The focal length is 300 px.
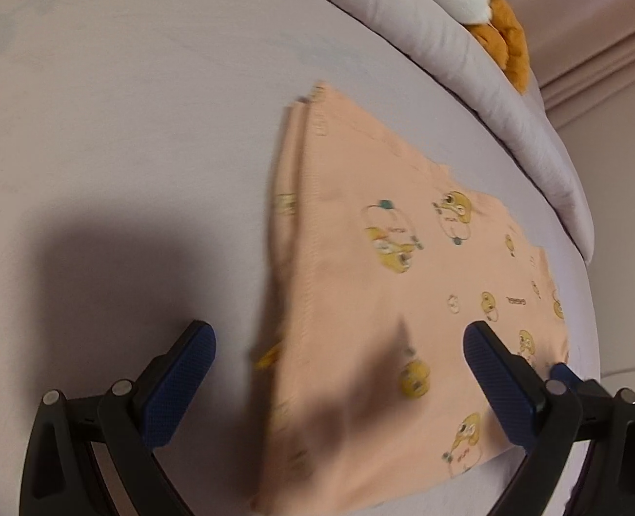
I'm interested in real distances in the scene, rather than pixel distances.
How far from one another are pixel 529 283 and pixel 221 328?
1.034 feet

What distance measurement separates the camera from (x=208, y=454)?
91mm

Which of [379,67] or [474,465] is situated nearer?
[474,465]

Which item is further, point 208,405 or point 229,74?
point 229,74

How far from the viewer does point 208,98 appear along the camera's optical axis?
0.138 meters

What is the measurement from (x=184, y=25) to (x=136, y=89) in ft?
0.239

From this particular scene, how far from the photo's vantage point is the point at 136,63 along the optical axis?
117mm

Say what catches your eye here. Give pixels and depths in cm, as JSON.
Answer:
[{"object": "orange printed cloth", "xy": [392, 309], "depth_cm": 14.4}, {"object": "bed", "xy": [123, 115], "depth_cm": 10.9}]

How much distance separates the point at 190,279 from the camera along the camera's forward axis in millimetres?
111

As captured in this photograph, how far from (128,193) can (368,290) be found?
0.115 meters

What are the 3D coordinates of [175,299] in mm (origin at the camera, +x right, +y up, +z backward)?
(-55, -17, -106)

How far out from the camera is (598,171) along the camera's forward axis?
2.898 ft

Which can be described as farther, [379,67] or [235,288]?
[379,67]

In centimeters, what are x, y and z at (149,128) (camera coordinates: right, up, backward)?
(-8.1, 5.9, -11.6)

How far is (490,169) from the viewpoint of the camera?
1.099 feet

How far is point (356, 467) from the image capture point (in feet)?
0.372

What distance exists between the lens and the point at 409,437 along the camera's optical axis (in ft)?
0.440

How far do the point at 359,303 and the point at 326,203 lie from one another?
0.050 m
